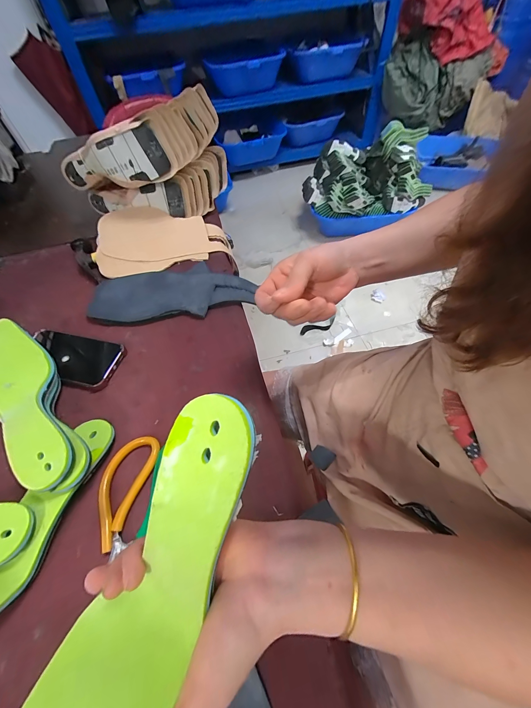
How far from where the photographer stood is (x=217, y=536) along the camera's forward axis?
0.148 m

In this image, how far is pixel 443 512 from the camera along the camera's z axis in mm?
281

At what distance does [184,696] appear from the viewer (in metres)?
0.150

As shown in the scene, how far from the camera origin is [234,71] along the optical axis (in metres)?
1.453

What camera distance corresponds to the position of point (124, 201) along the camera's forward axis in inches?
21.66

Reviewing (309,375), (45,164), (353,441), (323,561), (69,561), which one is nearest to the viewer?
(323,561)

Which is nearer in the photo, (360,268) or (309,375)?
(360,268)

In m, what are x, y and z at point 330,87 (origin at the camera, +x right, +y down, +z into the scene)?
(0.436, -1.782, 1.800)

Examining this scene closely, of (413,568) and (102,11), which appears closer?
(413,568)

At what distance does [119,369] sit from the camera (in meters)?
0.386

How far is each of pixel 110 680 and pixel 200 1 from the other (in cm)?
230.2

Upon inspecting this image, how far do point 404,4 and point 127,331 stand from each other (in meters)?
2.726

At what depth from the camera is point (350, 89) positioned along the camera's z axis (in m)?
1.846

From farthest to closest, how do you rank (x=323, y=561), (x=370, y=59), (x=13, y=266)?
(x=370, y=59), (x=13, y=266), (x=323, y=561)

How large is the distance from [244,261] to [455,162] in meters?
1.570

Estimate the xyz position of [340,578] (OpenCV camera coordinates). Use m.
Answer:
(0.045, 0.134, 0.161)

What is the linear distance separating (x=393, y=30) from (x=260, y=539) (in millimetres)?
2659

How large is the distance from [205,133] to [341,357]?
0.516m

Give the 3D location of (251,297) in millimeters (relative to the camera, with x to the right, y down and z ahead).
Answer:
(-24, -96, 458)

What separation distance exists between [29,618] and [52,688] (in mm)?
124

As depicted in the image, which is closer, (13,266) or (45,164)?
(13,266)

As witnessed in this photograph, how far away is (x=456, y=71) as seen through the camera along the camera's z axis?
1807mm

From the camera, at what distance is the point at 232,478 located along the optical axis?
0.149m
